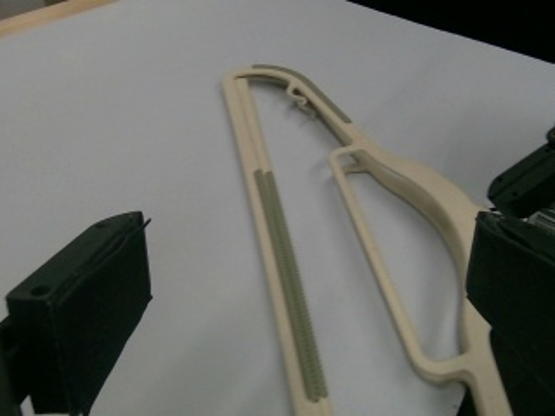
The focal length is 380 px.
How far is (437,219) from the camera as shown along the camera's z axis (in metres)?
0.243

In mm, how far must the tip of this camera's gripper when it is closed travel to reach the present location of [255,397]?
99

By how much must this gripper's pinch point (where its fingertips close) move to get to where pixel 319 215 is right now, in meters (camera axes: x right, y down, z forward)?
(0.020, -0.001, 0.132)

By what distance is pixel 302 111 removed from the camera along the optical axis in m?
0.322

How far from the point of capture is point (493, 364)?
7.06 inches

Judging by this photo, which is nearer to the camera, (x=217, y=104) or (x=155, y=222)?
(x=155, y=222)

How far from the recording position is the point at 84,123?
0.956 ft

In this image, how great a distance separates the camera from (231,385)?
6.76 inches

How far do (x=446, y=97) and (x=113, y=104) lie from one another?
0.297 metres

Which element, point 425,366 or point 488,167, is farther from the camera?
point 488,167

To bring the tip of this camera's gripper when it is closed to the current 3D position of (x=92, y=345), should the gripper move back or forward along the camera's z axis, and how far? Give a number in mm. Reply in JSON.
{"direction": "back", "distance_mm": 42}

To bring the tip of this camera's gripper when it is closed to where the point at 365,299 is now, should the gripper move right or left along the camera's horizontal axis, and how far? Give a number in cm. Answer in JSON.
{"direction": "right", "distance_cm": 4.0}

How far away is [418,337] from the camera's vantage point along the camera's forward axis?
0.194 metres

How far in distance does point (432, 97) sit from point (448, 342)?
9.30 inches

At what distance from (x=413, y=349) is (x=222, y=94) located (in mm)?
252

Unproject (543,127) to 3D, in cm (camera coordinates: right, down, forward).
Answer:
(23.0, -7.0, 32.7)

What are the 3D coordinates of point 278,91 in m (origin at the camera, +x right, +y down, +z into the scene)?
(0.001, -0.106, 0.340)

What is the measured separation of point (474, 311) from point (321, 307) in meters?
0.080

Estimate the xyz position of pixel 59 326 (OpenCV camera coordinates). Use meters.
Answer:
(-0.036, 0.020, 0.061)

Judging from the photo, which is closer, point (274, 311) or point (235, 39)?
point (274, 311)

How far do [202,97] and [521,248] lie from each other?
29.2 cm

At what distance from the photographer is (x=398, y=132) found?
310 mm

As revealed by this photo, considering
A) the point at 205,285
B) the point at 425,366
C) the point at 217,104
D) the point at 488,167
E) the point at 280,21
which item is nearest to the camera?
the point at 425,366

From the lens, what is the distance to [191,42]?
39.1 cm

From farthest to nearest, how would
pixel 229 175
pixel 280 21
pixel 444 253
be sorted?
pixel 280 21 > pixel 229 175 > pixel 444 253

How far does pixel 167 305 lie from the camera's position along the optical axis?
19.6 cm

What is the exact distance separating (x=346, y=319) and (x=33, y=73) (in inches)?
13.52
